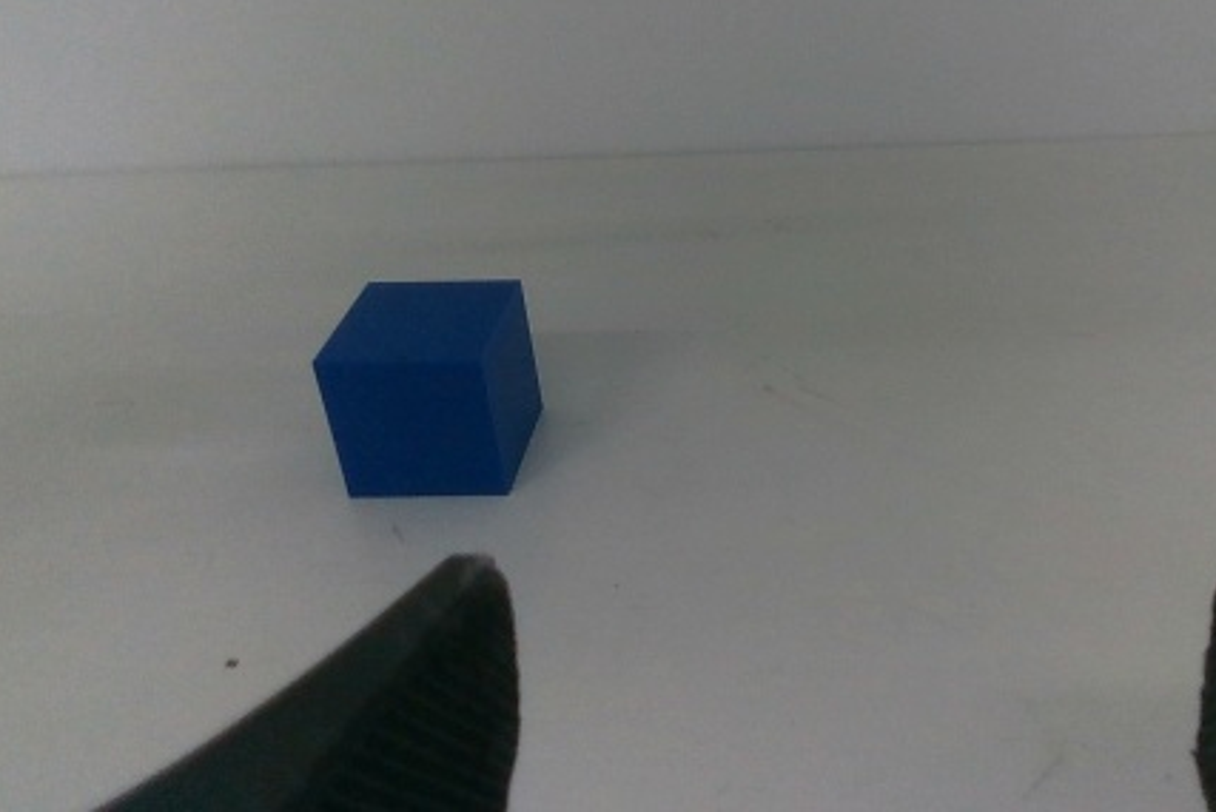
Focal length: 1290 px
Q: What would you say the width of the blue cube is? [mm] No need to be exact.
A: 69mm
